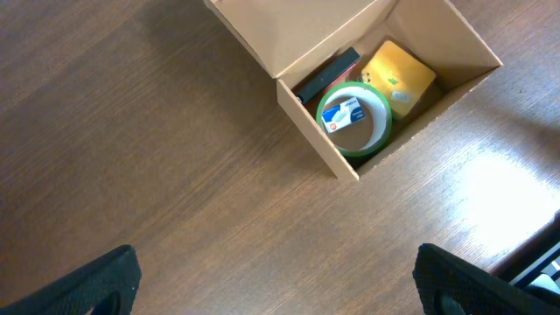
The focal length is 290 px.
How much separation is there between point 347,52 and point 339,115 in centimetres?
8.0

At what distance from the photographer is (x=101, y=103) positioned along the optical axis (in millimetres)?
393

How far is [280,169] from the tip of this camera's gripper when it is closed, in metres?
0.291

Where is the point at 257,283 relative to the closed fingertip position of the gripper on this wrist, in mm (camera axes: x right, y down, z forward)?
(-30, 133, 284)

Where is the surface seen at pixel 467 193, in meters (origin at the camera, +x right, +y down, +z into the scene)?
(0.252, 0.048, 0.381)

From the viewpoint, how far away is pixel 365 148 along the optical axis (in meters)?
0.350

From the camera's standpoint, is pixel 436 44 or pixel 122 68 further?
pixel 122 68

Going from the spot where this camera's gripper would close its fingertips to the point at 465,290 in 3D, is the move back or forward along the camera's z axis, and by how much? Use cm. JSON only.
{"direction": "back", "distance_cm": 2.4}

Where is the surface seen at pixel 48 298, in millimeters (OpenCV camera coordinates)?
(-50, 30, 60)

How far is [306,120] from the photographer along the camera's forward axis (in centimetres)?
29.1

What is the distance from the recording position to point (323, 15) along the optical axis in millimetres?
297

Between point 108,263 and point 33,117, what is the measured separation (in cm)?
44.3

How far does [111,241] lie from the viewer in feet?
1.260

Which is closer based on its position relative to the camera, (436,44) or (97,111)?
(436,44)

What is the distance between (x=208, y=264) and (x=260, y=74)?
0.268 metres

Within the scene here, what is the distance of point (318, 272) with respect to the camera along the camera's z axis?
0.379 meters

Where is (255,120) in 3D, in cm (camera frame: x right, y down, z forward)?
(-3.4, -5.2, 38.9)

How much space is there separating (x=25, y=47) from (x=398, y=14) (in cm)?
51.4

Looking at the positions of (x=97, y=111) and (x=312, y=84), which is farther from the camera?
(x=97, y=111)

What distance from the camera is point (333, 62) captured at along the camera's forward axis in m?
0.358

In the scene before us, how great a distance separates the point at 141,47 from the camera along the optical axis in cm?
39.6

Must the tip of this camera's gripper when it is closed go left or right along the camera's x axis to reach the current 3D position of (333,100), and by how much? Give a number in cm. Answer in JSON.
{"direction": "right", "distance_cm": 6.7}

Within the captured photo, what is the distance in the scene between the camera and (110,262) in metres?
0.080

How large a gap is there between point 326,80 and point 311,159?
0.106 m

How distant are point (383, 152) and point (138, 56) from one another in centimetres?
35.4
